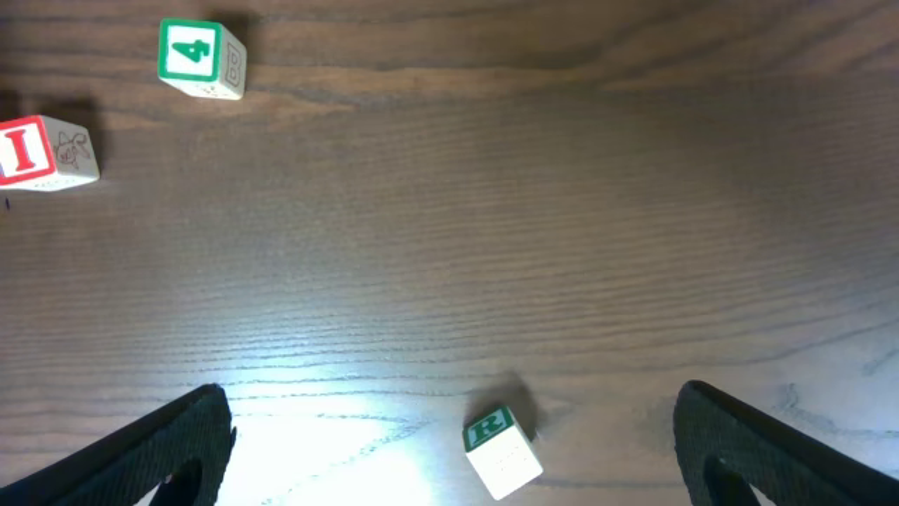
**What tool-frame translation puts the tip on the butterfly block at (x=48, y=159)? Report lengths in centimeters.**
19.4 left, 2.0 up and 14.5 forward

